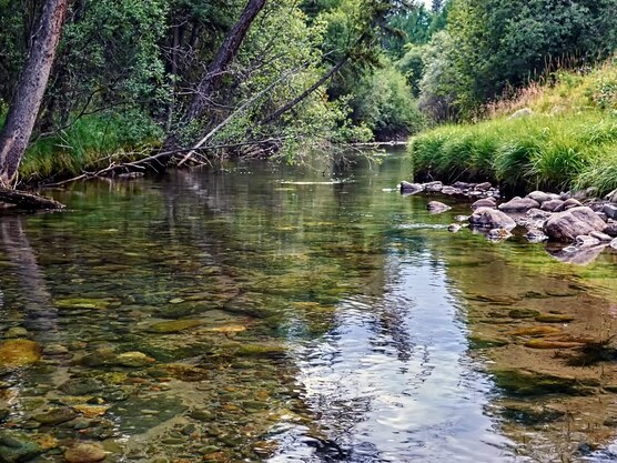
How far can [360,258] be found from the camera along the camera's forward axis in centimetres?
637

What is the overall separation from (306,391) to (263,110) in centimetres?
1611

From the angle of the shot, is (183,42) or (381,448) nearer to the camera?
(381,448)

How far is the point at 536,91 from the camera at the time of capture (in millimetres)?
18401

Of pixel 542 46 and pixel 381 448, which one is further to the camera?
pixel 542 46

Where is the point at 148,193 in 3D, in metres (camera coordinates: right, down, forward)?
(-2.97, -0.70, 12.49)

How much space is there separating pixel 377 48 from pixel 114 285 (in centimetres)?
1276

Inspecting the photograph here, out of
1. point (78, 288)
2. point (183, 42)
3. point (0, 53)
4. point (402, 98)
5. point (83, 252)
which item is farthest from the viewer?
point (402, 98)

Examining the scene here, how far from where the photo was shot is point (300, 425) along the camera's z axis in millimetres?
2744

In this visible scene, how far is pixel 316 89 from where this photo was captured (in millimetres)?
17837

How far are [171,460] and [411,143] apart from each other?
16.0 m

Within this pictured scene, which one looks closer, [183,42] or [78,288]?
[78,288]

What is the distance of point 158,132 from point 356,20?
5408 millimetres

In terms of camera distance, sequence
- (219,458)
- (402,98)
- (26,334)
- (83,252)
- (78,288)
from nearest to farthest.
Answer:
(219,458), (26,334), (78,288), (83,252), (402,98)

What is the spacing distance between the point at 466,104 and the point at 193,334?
29.2 meters

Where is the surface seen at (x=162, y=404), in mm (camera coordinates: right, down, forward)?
(-627, 744, 2901)

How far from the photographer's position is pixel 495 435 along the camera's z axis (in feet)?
8.67

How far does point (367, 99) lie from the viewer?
49635mm

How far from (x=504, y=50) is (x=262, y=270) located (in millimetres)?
22549

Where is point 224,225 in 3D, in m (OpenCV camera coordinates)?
(-1.05, -0.07, 8.46)

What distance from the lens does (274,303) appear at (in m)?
4.61

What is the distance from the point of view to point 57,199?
36.9ft

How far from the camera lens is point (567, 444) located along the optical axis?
8.36 feet
